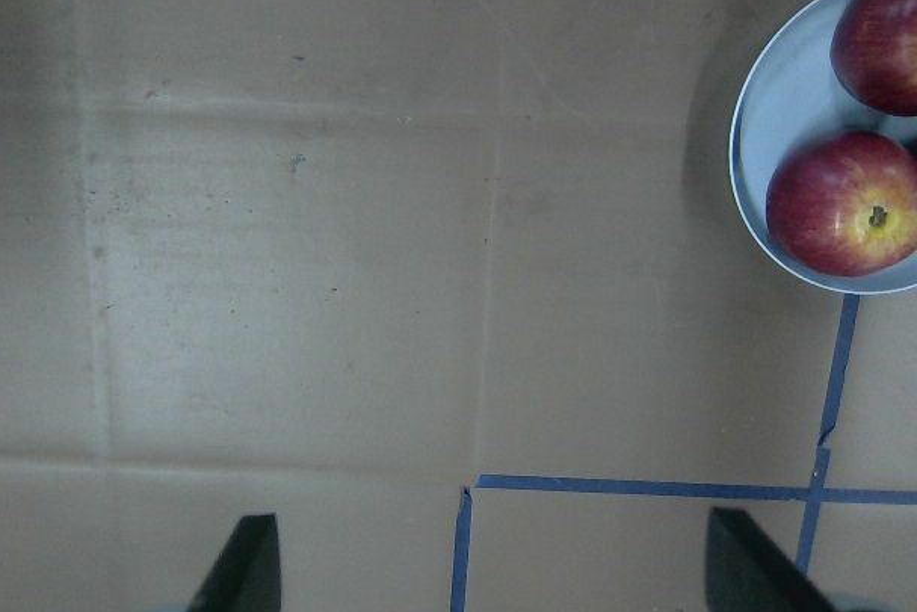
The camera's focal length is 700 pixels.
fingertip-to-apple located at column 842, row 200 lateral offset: Right: 0.195 m.
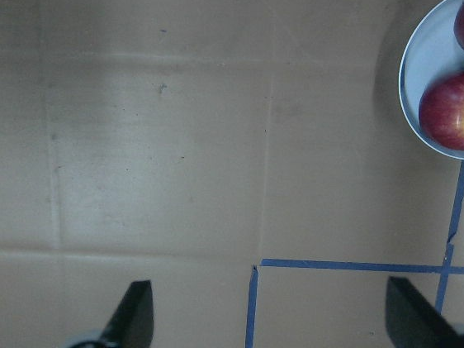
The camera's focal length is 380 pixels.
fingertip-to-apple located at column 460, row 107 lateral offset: Right: 0.195 m.
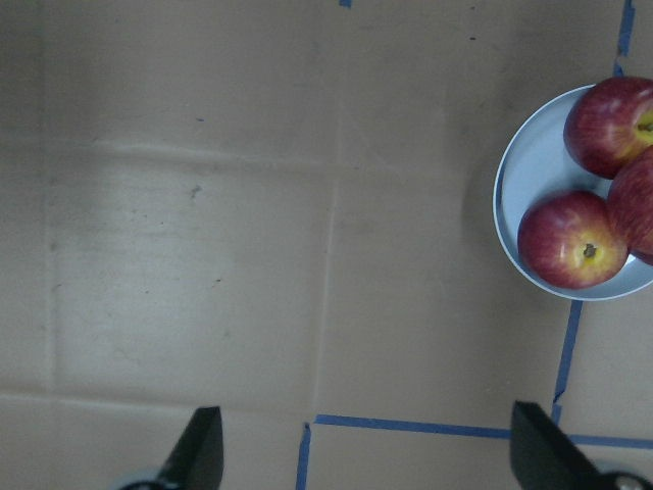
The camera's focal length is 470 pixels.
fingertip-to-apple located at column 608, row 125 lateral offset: Right: 0.187 m.
